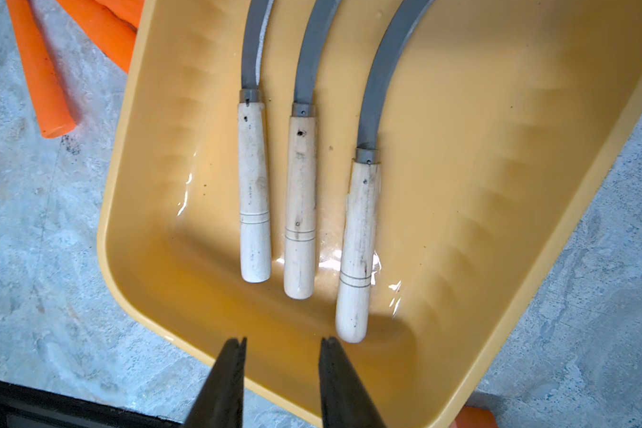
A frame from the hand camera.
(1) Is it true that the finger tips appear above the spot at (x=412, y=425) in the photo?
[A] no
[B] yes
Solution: [B] yes
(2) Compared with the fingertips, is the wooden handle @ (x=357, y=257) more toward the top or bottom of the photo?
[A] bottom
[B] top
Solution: [B] top
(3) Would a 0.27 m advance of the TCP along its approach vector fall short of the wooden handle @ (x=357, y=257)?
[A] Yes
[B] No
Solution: [B] No
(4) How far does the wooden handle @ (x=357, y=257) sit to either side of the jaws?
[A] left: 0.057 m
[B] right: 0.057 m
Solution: [B] right: 0.057 m
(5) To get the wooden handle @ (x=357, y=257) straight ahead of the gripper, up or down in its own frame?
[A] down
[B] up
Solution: [A] down
